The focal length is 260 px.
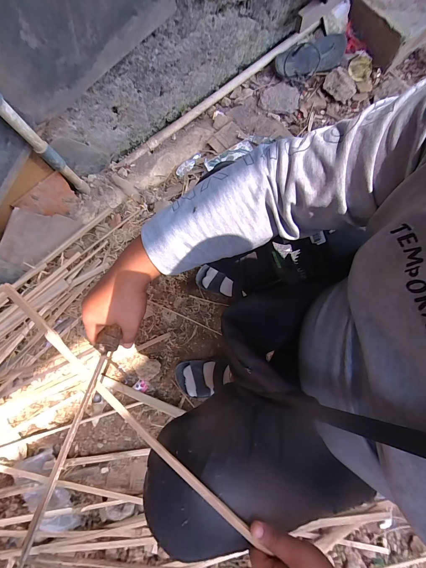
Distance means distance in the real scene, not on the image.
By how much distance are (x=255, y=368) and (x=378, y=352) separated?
14.0cm

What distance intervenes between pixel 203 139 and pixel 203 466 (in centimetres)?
88.7

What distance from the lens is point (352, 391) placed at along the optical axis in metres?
0.29

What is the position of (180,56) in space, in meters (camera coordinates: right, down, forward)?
(-0.086, -0.610, 0.701)

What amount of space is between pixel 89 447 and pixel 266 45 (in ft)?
4.48

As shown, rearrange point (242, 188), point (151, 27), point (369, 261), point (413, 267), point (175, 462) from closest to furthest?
point (413, 267) < point (369, 261) < point (242, 188) < point (175, 462) < point (151, 27)

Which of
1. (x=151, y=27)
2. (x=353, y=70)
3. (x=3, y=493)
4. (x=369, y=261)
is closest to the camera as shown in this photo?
(x=369, y=261)

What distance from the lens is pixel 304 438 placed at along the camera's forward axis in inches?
14.74

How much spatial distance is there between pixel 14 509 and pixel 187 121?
1240 millimetres

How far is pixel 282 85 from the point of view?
89.8 cm

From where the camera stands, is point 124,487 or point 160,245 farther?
point 124,487

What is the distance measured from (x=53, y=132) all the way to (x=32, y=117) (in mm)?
70

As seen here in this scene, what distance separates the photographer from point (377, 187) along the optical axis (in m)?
0.25

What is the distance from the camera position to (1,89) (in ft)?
1.64

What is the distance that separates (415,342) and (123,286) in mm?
322

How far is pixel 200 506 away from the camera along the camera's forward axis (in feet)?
1.10

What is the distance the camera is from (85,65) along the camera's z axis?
22.36 inches

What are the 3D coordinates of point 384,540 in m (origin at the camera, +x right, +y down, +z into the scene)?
(0.431, 0.647, 0.658)

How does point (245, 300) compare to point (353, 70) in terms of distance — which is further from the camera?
point (353, 70)

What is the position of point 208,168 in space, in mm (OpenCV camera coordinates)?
(-16, -373, 844)

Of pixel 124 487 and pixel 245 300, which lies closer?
pixel 245 300

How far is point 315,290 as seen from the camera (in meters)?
0.37

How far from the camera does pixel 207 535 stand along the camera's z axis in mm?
333
